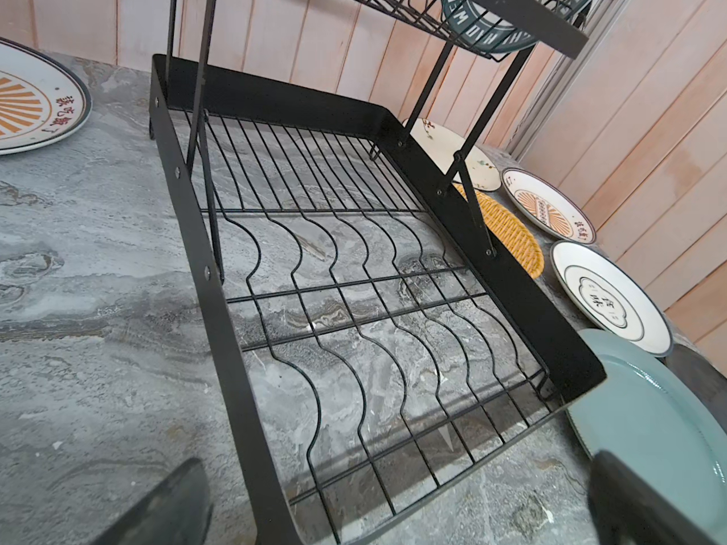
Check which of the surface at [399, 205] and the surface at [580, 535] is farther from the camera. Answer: the surface at [399, 205]
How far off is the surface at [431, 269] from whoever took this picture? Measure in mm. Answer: 408 mm
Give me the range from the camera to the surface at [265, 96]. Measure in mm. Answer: 438 mm
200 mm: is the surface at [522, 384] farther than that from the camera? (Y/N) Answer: Y
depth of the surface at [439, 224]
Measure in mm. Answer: 460 mm
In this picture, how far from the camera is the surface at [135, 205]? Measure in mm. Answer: 334 mm
